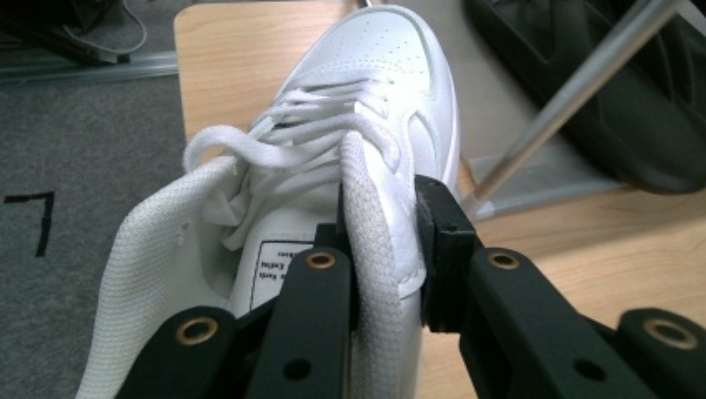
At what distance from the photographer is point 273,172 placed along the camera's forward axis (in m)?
0.12

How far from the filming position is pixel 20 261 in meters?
0.80

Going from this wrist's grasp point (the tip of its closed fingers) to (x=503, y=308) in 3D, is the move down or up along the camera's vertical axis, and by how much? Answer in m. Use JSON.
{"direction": "down", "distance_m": 0.017}

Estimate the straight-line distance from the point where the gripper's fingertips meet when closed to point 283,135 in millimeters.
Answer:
44

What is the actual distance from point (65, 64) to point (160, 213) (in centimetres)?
131.8

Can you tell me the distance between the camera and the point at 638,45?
118 mm

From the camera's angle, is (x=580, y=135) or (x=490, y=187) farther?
(x=580, y=135)

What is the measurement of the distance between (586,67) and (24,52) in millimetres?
1445

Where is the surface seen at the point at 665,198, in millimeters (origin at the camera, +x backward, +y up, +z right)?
(-282, 1, 246)

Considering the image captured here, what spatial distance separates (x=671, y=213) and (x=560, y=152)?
9.8 cm

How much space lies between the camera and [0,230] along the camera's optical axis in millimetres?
820

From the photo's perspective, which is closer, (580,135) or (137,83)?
(580,135)

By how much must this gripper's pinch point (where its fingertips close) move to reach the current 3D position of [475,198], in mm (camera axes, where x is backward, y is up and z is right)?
(-102, 3, 62)

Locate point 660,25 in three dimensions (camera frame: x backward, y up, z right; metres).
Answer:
(-0.112, 0.054, 0.095)

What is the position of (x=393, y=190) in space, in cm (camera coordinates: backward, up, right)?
(-9.3, 0.2, 1.0)

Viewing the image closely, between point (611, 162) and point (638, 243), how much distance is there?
6.2cm

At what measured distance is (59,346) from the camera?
732 mm

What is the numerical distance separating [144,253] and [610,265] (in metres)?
0.28

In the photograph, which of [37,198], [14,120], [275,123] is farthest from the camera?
[14,120]

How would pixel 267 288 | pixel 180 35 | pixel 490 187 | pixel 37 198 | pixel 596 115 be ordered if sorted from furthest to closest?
pixel 37 198
pixel 180 35
pixel 596 115
pixel 490 187
pixel 267 288

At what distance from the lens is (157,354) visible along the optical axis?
2.12 inches

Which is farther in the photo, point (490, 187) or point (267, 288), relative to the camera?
point (490, 187)

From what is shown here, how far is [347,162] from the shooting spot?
0.09 m

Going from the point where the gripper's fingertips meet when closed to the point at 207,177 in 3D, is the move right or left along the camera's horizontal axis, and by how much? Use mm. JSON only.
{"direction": "left", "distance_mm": 51}

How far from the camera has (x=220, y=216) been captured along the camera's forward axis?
0.374 feet

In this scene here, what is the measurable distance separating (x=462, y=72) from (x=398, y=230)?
0.26 metres

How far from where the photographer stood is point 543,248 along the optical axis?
242 mm
